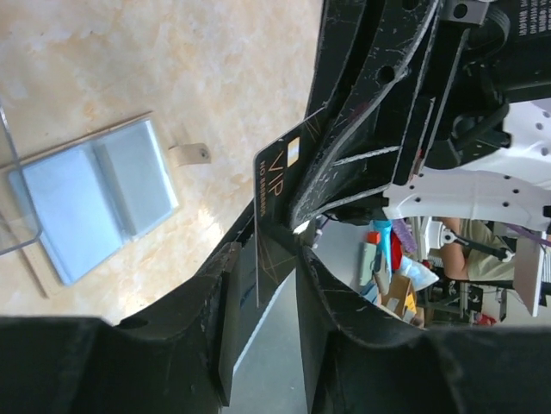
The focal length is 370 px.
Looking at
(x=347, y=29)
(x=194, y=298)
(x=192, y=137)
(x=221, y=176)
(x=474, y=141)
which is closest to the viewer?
(x=194, y=298)

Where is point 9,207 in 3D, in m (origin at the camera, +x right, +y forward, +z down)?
(-0.186, 0.253, 0.000)

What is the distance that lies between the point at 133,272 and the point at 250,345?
24.0cm

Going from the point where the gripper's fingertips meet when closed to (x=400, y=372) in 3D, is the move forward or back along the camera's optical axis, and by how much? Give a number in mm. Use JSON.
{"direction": "back", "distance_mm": 105}

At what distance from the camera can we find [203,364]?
0.078m

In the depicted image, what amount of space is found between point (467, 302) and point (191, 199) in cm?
604.8

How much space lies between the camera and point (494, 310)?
498.6 centimetres

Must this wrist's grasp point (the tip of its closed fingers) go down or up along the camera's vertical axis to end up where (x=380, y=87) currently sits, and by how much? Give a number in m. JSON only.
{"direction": "up", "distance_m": 0.073}

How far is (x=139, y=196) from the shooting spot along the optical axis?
34.6cm

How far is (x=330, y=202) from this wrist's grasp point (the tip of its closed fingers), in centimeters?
5.4

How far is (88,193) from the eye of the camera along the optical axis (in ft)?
0.983

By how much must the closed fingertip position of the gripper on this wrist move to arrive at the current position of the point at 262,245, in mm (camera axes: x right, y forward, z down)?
(-2, 17, -2)

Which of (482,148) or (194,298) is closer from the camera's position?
(194,298)

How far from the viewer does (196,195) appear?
418 millimetres

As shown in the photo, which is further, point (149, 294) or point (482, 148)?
point (149, 294)

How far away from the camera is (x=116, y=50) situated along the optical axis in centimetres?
31.6

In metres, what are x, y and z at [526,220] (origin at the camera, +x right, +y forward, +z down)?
(0.304, 0.454, 0.016)

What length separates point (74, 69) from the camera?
285 mm

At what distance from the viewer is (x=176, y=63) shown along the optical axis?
0.378 m

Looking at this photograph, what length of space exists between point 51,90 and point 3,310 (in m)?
0.161

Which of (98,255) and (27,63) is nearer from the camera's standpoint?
(27,63)

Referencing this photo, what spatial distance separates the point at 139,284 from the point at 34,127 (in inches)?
6.58

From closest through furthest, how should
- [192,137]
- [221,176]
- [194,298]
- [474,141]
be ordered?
[194,298]
[474,141]
[192,137]
[221,176]

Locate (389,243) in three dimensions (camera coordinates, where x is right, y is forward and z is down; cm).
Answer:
(31.3, 103.1, 10.1)

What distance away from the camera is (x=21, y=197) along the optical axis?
0.845 ft

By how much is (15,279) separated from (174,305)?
24.1 cm

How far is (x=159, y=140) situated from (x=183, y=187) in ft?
0.192
